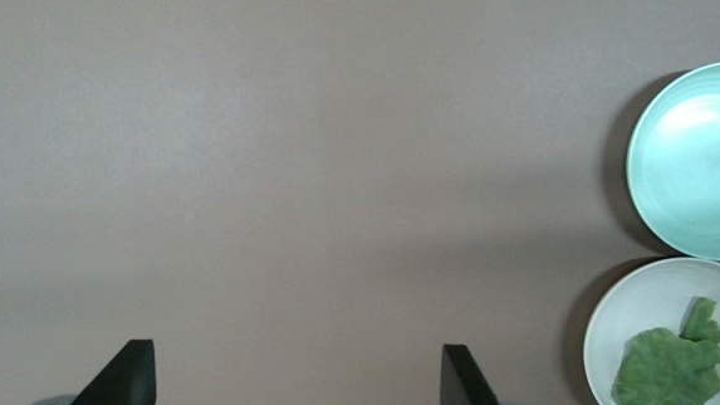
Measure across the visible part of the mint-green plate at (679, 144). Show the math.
Real size ≈ 17.0 cm
Opposite edges: (677, 78), (677, 249)
Apparent size = 249 - 78 = 171 px
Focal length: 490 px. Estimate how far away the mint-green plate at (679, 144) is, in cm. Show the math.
Distance = focal length × real size / apparent size = 490 × 17.0 / 171 = 48.7 cm
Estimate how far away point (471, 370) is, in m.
0.129
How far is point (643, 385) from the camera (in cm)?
51.1
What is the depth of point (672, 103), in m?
0.488
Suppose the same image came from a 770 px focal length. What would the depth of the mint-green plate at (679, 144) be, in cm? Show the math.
Distance = focal length × real size / apparent size = 770 × 17.0 / 171 = 76.5 cm
